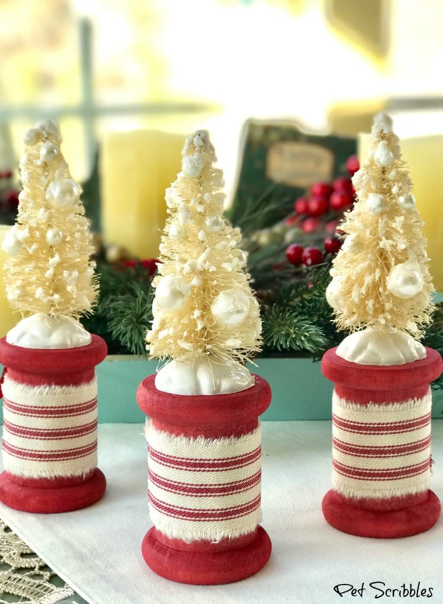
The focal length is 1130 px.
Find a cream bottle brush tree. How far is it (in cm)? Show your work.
Pixel: (202, 286)
Edge pixels: (197, 132), (206, 393)
Span in the image = sqrt((206 - 197)**2 + (393 - 132)**2) = 261 px
Real span ~ 10.4 cm
Distance from the camera = focal length * real span / span in the image = 1130 * 10.4 / 261 = 45.0 cm
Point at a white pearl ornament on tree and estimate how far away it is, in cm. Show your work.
Pixel: (405, 280)
Edge pixels: (392, 293), (418, 265)
Span in the image = sqrt((418 - 392)**2 + (293 - 265)**2) = 38 px
Real span ~ 1.6 cm
Distance from the camera = focal length * real span / span in the image = 1130 * 1.6 / 38 = 47.6 cm
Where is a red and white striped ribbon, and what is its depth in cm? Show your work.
Pixel: (204, 485)
Edge pixels: (148, 475), (259, 493)
Span in the image = sqrt((259 - 148)**2 + (493 - 475)**2) = 112 px
Real span ~ 4.5 cm
Distance from the camera = focal length * real span / span in the image = 1130 * 4.5 / 112 = 45.4 cm
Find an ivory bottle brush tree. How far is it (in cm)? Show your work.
Pixel: (202, 391)
Edge pixels: (199, 130), (206, 583)
Span in the image = sqrt((206 - 199)**2 + (583 - 130)**2) = 453 px
Real span ~ 18.0 cm
Distance from the camera = focal length * real span / span in the image = 1130 * 18.0 / 453 = 44.9 cm
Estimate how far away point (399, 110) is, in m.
0.621
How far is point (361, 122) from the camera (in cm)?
65.1
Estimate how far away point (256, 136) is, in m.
0.690
